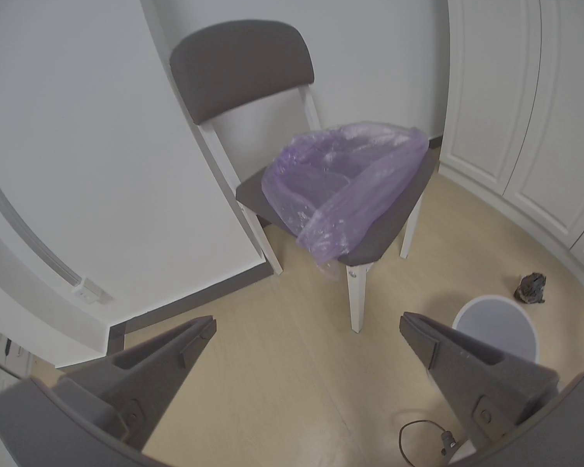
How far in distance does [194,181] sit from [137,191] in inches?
6.05

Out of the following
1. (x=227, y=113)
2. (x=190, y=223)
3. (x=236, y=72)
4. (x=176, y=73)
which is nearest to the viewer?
(x=176, y=73)

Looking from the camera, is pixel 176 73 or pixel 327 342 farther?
pixel 327 342

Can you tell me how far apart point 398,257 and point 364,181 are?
0.543 meters

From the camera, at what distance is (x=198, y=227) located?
0.563m

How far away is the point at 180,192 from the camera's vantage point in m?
0.479

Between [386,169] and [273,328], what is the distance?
0.600 m

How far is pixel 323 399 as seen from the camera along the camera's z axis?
47.1 cm

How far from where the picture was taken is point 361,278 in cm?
32.9

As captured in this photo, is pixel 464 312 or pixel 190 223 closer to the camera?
pixel 464 312

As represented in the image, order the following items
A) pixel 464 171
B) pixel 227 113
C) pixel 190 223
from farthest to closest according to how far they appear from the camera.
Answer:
pixel 464 171
pixel 227 113
pixel 190 223

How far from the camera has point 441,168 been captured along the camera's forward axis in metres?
0.923

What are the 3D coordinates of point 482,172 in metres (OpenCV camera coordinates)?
(0.895, -0.275, 0.681)

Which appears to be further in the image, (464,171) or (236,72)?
(464,171)

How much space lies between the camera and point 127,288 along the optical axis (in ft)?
1.972

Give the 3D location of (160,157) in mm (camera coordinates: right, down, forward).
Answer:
(-313, -175, 406)

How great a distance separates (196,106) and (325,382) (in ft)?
2.504

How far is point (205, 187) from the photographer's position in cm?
49.7

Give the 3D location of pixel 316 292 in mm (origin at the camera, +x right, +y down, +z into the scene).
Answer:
(88, 213, 708)

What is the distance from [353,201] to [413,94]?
104.3cm

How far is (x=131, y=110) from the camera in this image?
31.6 centimetres

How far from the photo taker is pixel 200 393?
21.23 inches

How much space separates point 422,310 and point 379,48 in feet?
3.496
